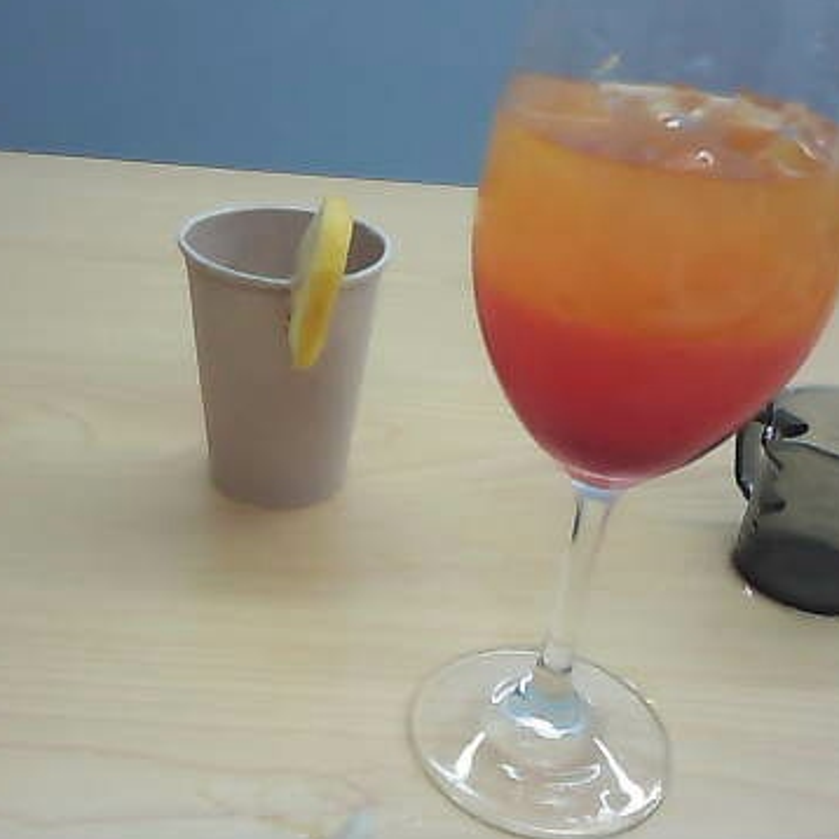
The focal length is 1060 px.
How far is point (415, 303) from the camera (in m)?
0.568
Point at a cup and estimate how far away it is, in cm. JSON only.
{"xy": [277, 364], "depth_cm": 35.1}
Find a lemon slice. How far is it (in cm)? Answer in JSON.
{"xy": [322, 280], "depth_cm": 30.9}
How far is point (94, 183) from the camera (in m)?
0.691
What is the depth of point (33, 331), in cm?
50.3
